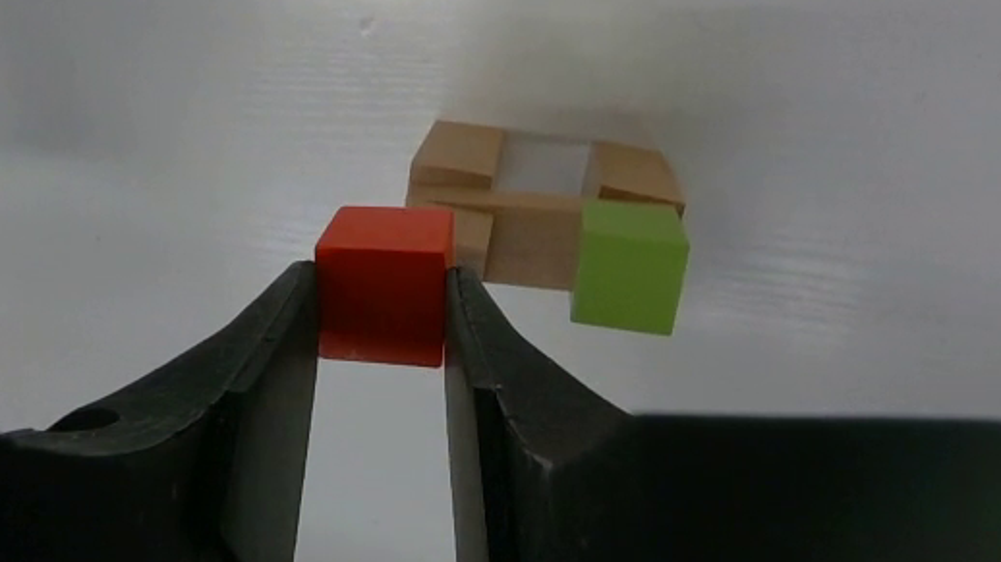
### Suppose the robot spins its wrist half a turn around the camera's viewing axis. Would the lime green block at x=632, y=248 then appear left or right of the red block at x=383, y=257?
left

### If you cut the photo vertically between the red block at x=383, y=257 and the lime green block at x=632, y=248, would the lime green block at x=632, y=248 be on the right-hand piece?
yes

